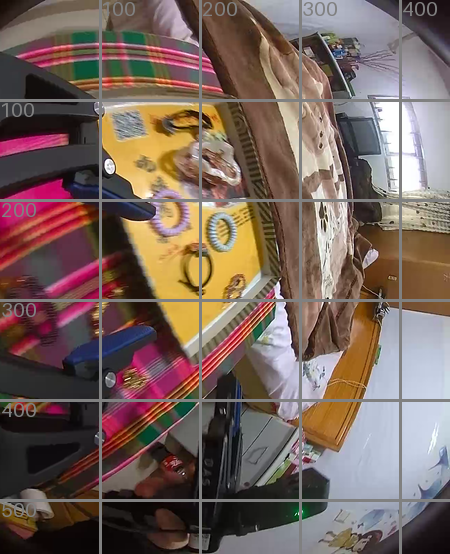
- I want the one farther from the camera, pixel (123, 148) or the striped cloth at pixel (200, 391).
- The striped cloth at pixel (200, 391)
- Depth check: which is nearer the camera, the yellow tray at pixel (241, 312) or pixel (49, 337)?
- Pixel (49, 337)
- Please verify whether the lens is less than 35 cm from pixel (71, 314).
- Yep
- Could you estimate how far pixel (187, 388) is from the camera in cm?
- About 29.3 cm
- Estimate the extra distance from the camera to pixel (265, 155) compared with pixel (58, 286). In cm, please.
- About 27.4 cm
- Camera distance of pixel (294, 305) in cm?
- About 66.7 cm
